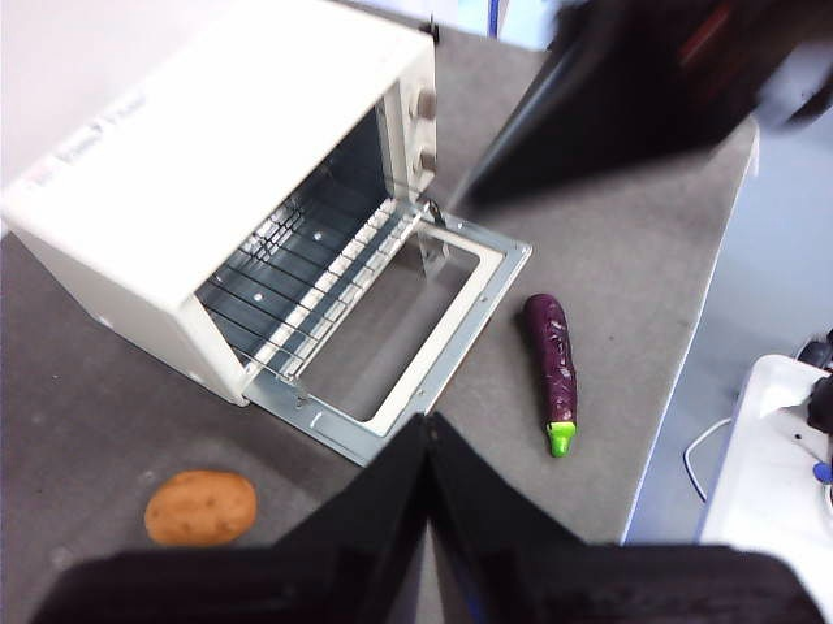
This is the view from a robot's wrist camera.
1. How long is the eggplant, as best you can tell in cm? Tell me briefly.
It's about 16.3 centimeters long.
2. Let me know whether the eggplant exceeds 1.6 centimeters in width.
Yes
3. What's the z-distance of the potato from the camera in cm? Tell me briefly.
The depth is 49.8 centimeters.
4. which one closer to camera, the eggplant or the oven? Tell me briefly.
The oven is closest.
